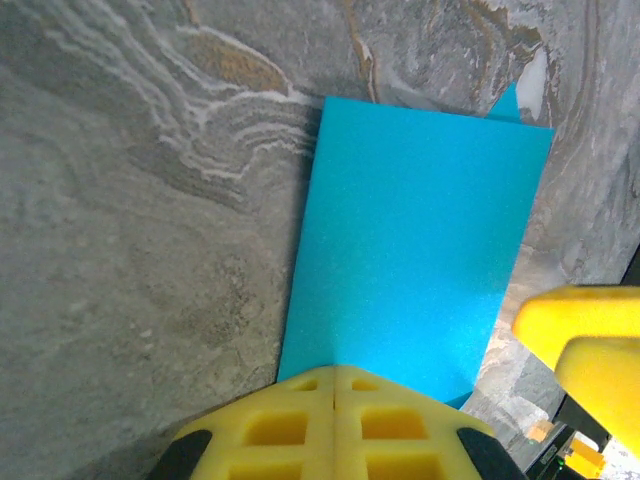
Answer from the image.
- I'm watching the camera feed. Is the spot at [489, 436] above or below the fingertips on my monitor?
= below
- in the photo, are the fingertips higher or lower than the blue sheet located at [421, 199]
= lower
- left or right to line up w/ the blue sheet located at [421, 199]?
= right
